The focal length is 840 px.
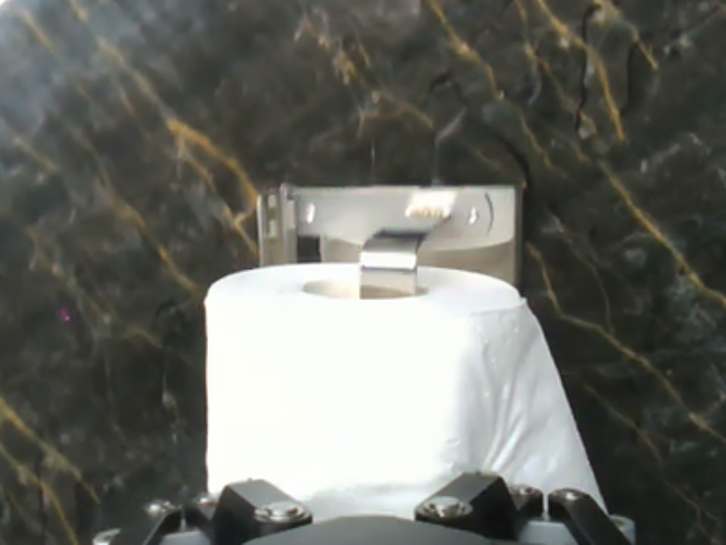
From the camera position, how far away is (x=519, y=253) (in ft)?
1.083

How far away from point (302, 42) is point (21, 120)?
0.396ft

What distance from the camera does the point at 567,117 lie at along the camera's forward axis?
0.322 metres

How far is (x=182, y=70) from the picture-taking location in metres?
0.336

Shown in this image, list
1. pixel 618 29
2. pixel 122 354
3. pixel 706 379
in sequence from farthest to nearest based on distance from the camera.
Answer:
1. pixel 122 354
2. pixel 706 379
3. pixel 618 29

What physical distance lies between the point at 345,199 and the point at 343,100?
3.9cm

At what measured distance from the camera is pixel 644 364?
1.105 feet

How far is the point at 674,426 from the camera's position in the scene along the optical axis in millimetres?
340

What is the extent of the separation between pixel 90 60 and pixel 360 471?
0.234m

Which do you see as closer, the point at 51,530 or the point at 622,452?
the point at 622,452

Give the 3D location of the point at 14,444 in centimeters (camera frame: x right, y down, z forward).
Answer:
(-15.3, 7.6, 37.8)

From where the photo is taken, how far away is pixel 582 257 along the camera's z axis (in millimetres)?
331

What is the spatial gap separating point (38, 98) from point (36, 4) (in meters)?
0.037

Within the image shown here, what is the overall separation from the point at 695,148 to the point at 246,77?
175 mm

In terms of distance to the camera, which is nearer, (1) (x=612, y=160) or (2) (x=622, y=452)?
(1) (x=612, y=160)

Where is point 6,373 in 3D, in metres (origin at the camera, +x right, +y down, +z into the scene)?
(-0.154, 0.044, 0.372)

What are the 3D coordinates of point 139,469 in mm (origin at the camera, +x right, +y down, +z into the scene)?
(-97, 86, 373)

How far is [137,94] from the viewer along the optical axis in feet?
1.116

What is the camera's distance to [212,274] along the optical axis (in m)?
0.352

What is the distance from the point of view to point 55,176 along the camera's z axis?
0.351m

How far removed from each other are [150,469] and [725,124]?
0.274 metres

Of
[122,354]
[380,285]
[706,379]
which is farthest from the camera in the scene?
[122,354]
